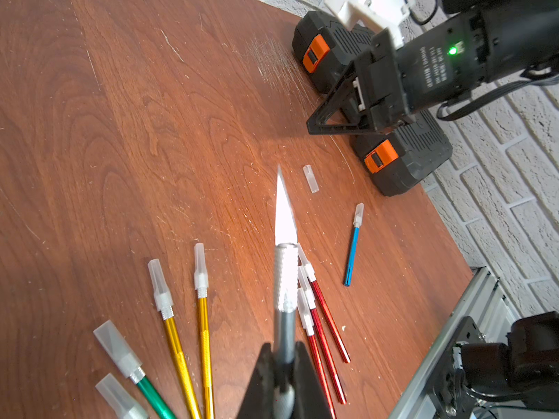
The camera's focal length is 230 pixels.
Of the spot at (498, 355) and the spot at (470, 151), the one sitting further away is the spot at (470, 151).
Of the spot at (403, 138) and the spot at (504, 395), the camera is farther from the spot at (403, 138).
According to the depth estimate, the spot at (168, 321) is 195 millimetres from the camera.
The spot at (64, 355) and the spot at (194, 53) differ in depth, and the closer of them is the spot at (64, 355).
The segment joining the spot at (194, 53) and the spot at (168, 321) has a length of 337 millimetres.
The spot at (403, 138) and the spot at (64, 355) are 491 millimetres apart.
